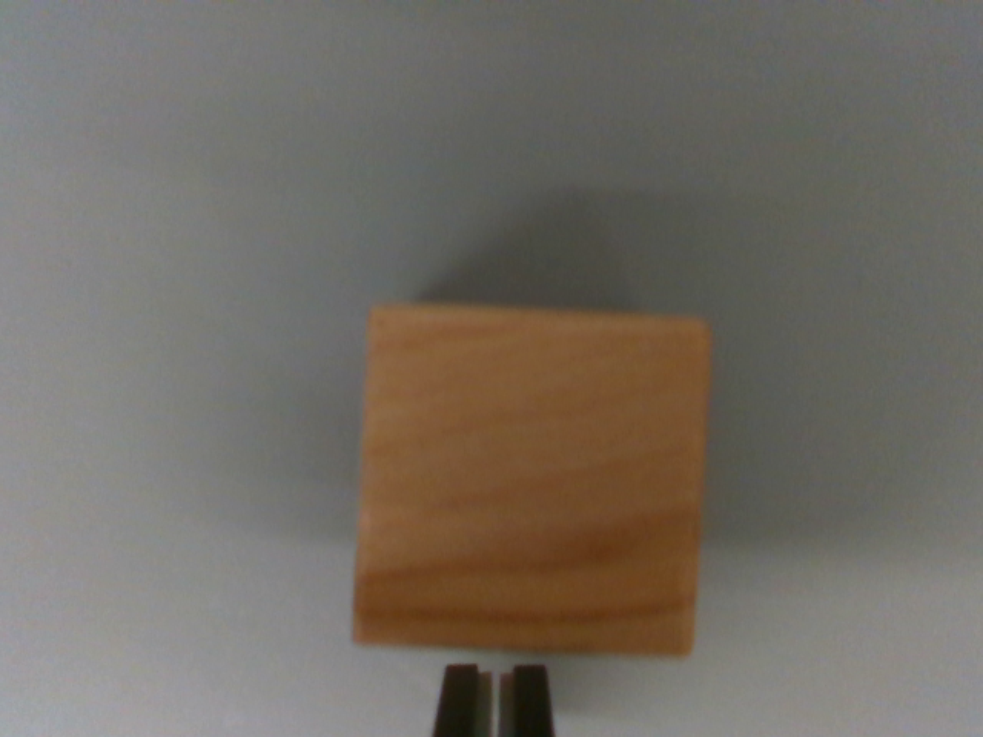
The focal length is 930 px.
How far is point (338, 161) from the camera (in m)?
0.158
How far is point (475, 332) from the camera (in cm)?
11.6
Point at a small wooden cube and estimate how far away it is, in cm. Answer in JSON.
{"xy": [533, 438], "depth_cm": 11.7}
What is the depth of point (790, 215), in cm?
15.9
